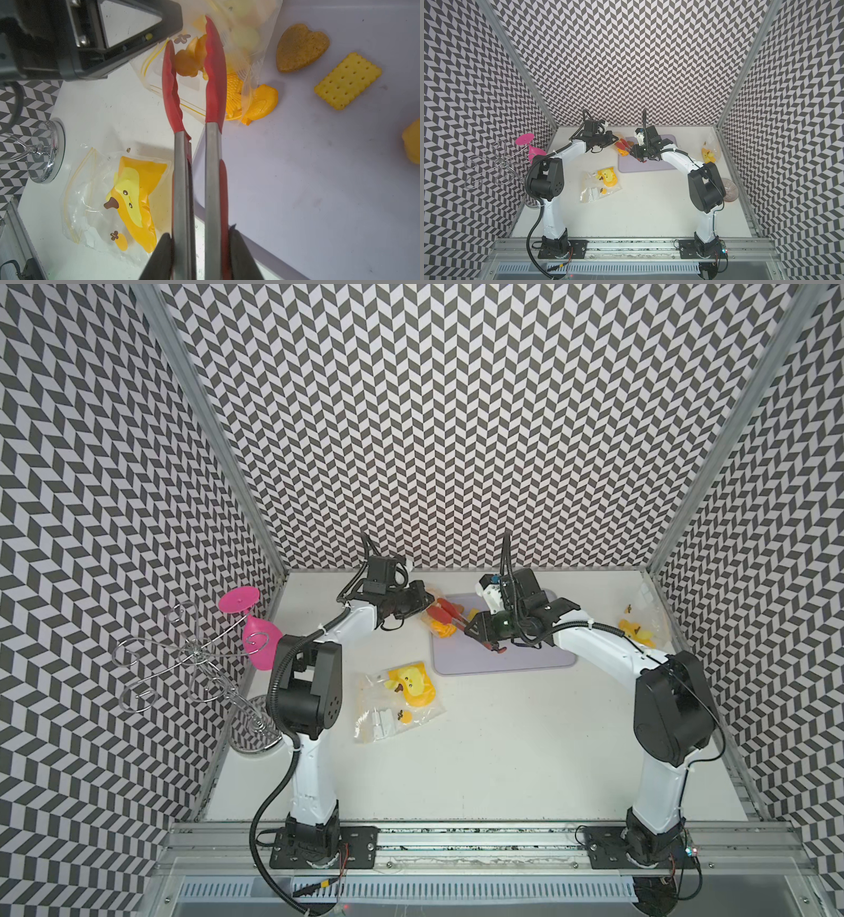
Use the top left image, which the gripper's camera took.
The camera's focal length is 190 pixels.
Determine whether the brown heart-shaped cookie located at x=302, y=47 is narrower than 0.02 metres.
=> no
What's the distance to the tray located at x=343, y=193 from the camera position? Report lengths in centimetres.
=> roughly 17 centimetres
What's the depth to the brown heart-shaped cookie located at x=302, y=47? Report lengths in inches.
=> roughly 8 inches
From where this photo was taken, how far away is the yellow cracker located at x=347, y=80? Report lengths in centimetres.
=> roughly 18 centimetres
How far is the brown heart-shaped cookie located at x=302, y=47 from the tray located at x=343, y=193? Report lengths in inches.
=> roughly 6 inches
